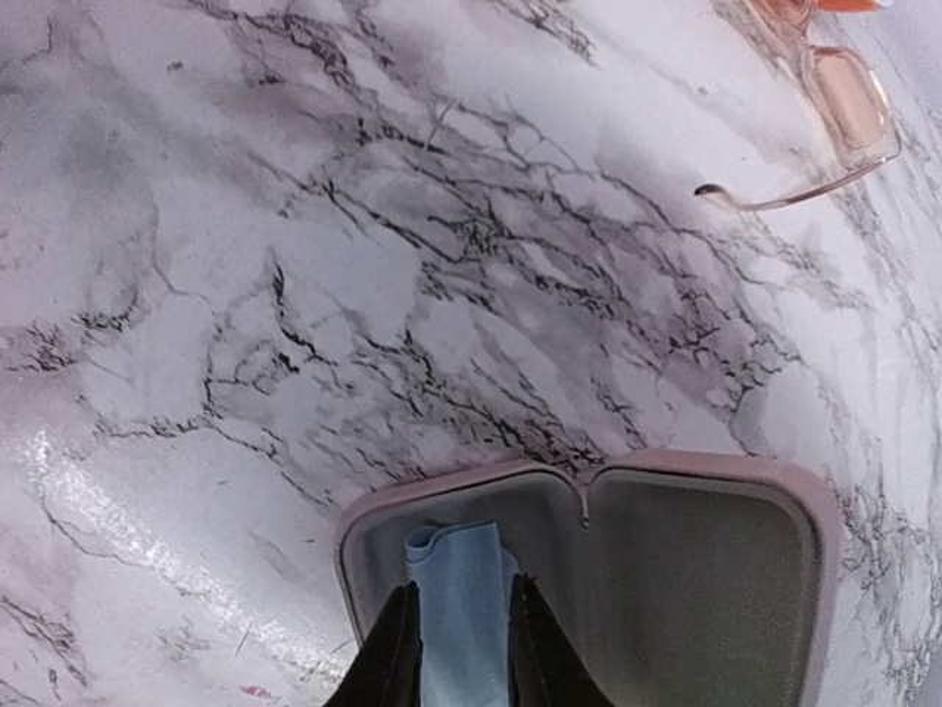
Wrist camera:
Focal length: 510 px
How far apart sideways are the gripper tips and the pink-rimmed case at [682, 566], and in what direction? Use a full sentence. Answer: Centering the tool tip on the pink-rimmed case calls for a sideways translation of 5.3 cm to the right.
What is the forward (approach-axis) distance from the jaw tips to the pink-rimmed case? Use a full sentence. Answer: In the gripper's forward direction, the gap from the tips to the pink-rimmed case measures 1.2 cm.
Distance from the jaw tips to the blue cloth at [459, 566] along the approach axis? Use a full sentence. Answer: The forward distance from the fingertips along the tool axis to the blue cloth is 3.0 cm.
